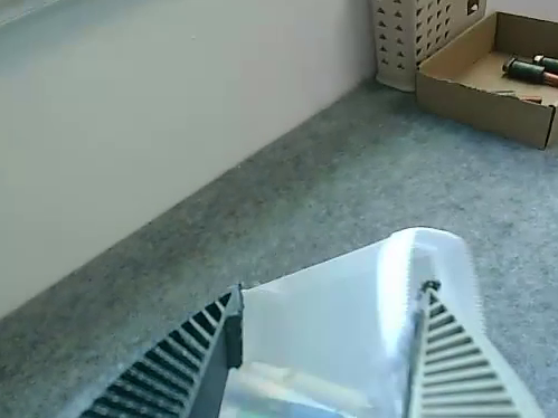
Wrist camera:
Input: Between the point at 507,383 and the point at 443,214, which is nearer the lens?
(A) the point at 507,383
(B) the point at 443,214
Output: A
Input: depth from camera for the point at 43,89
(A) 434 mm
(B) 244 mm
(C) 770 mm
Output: A
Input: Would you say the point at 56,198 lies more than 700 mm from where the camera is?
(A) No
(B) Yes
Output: A
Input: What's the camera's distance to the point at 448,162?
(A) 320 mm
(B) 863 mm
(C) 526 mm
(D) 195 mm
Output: C
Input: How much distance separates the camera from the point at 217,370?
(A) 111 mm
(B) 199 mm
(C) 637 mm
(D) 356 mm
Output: A
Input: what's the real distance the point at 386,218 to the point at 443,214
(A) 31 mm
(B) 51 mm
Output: B
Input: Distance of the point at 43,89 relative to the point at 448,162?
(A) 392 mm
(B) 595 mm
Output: A
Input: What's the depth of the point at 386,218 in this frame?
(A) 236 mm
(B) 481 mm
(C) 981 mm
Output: B
